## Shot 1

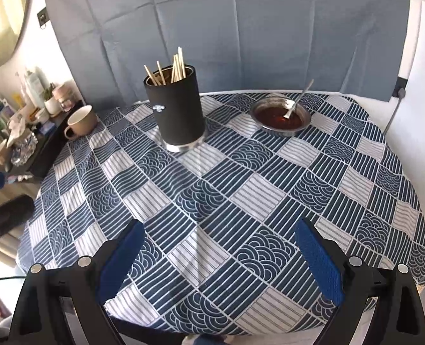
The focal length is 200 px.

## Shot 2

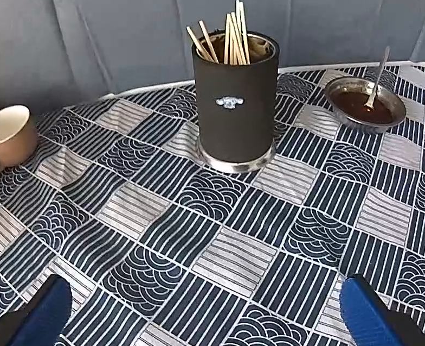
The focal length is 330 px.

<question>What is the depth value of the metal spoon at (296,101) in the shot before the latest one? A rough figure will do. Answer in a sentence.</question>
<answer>The metal spoon at (296,101) in the shot before the latest one lies at roughly 44 centimeters from the camera.</answer>
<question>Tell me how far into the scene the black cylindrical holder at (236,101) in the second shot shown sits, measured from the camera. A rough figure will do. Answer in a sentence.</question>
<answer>The black cylindrical holder at (236,101) in the second shot shown sits 39 centimeters from the camera.</answer>
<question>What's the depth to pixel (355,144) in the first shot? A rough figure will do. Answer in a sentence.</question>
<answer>Pixel (355,144) in the first shot appears at a camera distance of 38 centimeters.</answer>
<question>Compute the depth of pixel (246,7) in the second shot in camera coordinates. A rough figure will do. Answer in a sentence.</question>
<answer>The z-distance from the camera to pixel (246,7) in the second shot is 53 centimeters.</answer>
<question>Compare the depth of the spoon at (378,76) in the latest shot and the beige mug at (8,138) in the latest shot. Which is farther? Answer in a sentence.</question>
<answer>Of the pair the spoon at (378,76) in the latest shot and the beige mug at (8,138) in the latest shot, the one farther out is the spoon.</answer>
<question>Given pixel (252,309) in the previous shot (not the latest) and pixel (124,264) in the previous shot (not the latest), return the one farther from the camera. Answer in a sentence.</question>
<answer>Depth comparison of pixel (252,309) in the previous shot (not the latest) and pixel (124,264) in the previous shot (not the latest): the farther is pixel (252,309) in the previous shot (not the latest).</answer>
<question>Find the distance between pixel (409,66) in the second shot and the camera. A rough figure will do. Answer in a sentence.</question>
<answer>The z-distance from the camera to pixel (409,66) in the second shot is 67 centimeters.</answer>
